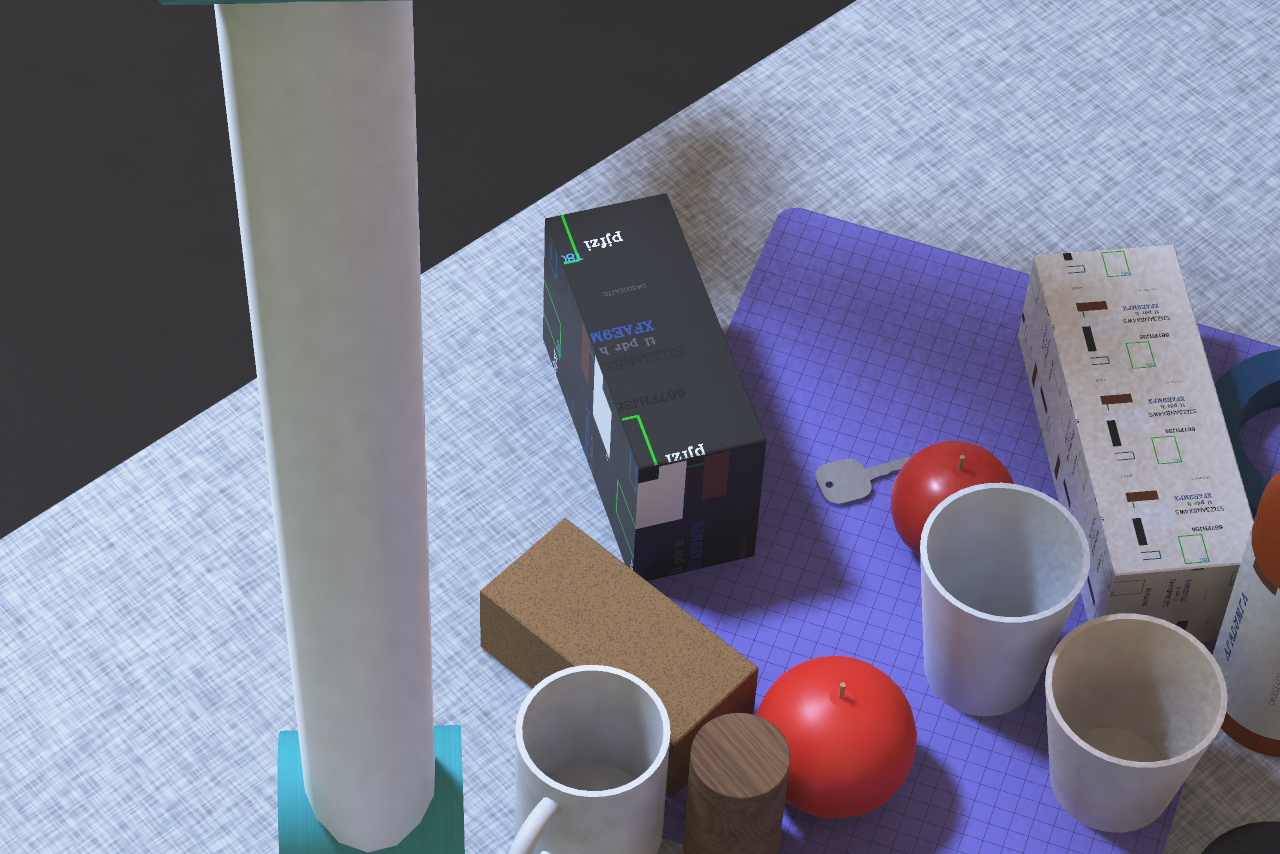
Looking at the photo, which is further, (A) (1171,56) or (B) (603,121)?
(B) (603,121)

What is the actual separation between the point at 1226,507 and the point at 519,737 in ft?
1.206

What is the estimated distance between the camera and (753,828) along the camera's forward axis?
1.522 metres

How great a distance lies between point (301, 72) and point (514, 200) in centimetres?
170.2

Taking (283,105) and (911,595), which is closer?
(283,105)

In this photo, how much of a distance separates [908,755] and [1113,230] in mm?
387

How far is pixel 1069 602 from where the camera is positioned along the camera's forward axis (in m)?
1.547

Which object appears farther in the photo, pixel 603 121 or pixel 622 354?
pixel 603 121

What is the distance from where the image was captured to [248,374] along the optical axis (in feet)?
8.188

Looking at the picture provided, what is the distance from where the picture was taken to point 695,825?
1.537m

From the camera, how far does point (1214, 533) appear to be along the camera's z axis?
1612 millimetres

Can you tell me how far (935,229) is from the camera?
1812 millimetres

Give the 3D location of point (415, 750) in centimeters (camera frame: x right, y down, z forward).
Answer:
(-8.8, 12.6, 132.0)

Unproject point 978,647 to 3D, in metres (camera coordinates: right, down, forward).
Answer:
(0.157, 0.102, 1.566)

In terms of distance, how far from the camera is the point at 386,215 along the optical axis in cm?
98.1

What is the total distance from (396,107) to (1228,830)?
2.591 ft

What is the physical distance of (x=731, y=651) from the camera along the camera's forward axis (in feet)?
5.197

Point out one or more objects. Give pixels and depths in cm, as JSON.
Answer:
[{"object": "key", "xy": [851, 480], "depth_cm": 170.3}]
